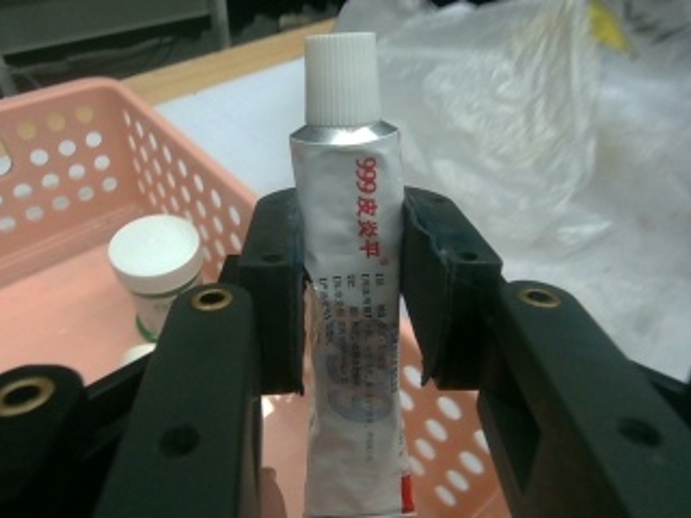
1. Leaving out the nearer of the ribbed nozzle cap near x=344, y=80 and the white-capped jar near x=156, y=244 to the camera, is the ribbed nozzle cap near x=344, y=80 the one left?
No.
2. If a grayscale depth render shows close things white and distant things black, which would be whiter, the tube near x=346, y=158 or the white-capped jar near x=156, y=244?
The tube.
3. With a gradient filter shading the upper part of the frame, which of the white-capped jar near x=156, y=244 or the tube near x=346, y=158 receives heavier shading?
The tube.
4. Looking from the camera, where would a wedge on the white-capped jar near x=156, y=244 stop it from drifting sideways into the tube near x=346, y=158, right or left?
Right.
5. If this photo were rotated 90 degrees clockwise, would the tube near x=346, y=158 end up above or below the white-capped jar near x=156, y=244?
Below.
